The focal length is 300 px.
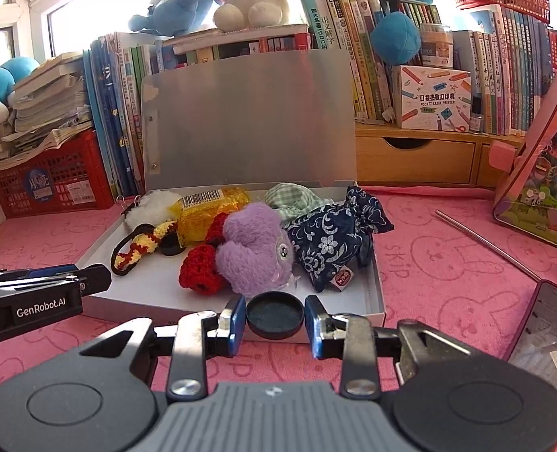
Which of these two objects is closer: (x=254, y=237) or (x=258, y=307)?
(x=258, y=307)

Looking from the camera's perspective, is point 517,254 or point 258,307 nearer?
point 258,307

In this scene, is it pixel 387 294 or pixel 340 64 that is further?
pixel 340 64

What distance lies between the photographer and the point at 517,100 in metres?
0.360

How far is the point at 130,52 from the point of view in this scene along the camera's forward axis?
1.222ft

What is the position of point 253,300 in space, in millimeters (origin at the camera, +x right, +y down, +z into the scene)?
(-13, 39, 152)

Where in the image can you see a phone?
(547,335)

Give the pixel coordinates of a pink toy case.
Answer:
(551, 183)

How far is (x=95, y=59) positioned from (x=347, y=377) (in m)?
0.524

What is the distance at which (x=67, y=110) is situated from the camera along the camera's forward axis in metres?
0.375

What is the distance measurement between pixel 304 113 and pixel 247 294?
0.261m

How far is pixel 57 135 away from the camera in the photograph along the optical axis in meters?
0.331

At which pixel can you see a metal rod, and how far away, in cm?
[484, 242], 29.1 cm

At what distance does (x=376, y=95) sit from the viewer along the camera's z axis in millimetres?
430

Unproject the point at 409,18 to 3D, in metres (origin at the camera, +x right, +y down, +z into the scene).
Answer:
(0.187, -0.296, 0.320)

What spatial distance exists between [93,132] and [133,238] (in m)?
0.243

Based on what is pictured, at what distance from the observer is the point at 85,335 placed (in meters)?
0.226

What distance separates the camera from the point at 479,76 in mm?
344

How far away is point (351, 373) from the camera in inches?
2.47

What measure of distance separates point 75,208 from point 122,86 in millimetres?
254
